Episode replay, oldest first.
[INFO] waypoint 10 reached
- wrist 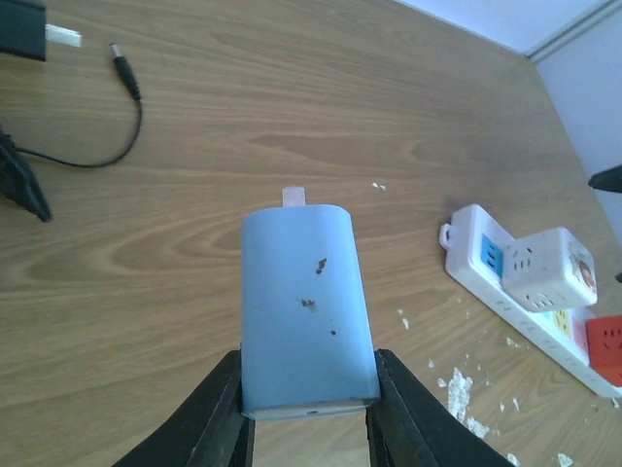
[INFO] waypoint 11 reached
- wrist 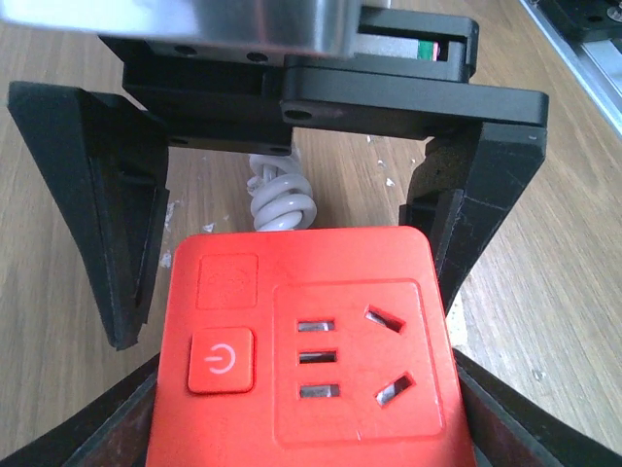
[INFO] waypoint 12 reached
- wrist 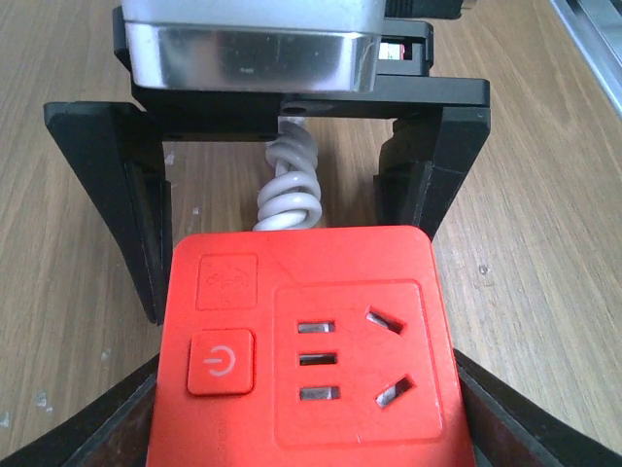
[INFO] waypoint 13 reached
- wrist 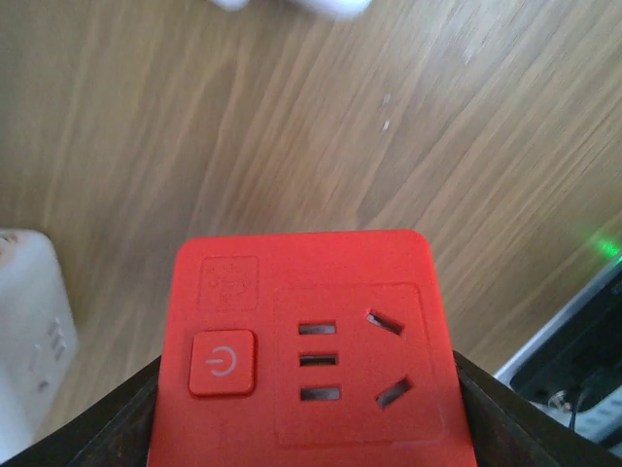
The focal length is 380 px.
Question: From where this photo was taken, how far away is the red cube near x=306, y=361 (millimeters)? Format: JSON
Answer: {"result_mm": 76}

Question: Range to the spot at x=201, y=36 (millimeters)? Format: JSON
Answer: {"result_mm": 114}

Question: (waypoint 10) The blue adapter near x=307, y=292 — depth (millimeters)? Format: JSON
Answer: {"result_mm": 81}

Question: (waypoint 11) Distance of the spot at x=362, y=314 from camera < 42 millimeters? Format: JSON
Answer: {"result": false}

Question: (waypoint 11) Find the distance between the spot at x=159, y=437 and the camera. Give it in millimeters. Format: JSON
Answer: {"result_mm": 68}

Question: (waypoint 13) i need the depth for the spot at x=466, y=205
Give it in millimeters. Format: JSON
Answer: {"result_mm": 161}

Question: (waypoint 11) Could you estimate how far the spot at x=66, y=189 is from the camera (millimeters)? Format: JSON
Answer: {"result_mm": 99}

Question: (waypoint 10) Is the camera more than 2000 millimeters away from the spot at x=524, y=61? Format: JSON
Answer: {"result": false}

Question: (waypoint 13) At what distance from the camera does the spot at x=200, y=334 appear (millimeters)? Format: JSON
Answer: {"result_mm": 75}

